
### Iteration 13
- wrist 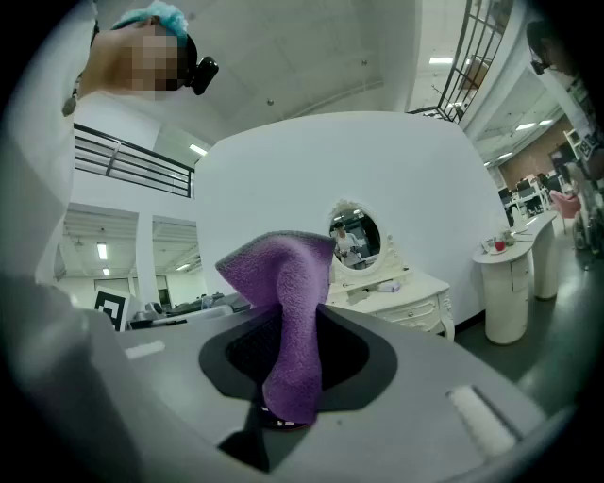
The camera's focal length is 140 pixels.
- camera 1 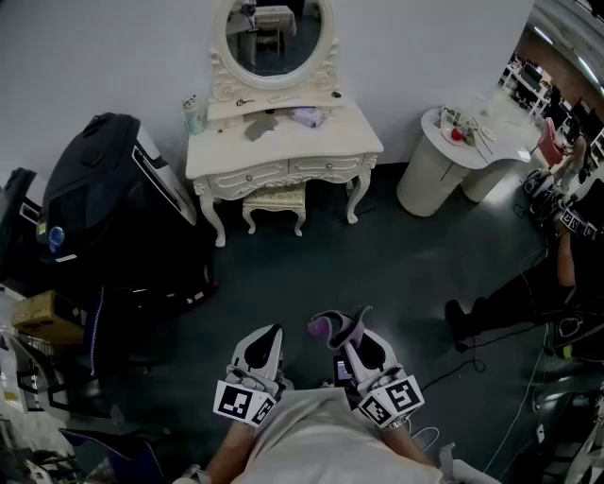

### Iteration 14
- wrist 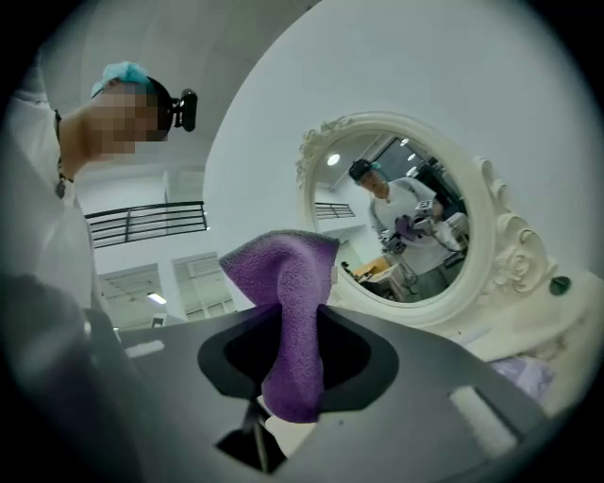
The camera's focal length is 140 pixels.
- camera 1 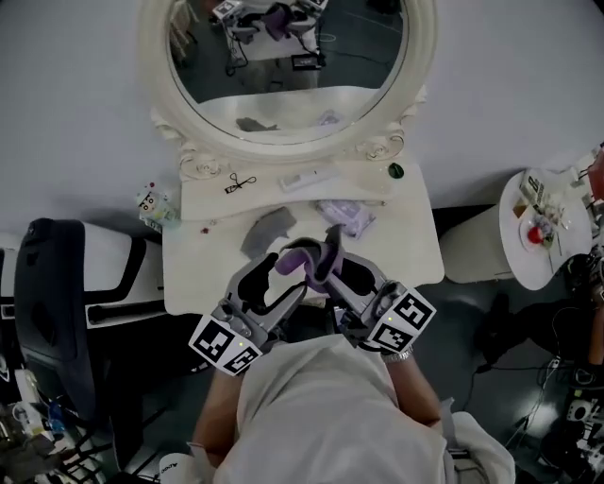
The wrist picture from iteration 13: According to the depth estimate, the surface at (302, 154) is 151 cm from the camera.
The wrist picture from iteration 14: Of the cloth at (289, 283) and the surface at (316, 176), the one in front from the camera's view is the cloth at (289, 283).
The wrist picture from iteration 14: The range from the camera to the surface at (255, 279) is 11 cm.
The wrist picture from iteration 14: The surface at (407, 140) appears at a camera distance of 28 cm.
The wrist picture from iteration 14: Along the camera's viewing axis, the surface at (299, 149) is 51 cm out.
